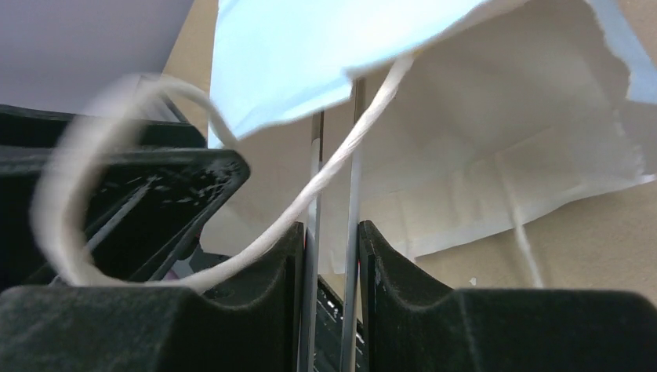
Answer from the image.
Q1. Distance of point (624, 20) from camera < 11 centimetres? Reply YES or NO.
A1. NO

Q2. How far is point (180, 169) from where the picture was taken? No need to be exact. Spell it out.
A2. eleven centimetres

Q3. Range to point (58, 204)? No need to be exact. Spell it out.
A3. nine centimetres

Q4. How do point (270, 89) and point (34, 282) compare, which is closer to the camera?
A4. point (34, 282)

Q5. Depth of point (260, 63) from the viewer? No need to be exact. Spell it out.
A5. twenty-two centimetres

Q6. the camera and point (387, 328) more than 4 centimetres apart? Reply YES or NO.
A6. YES

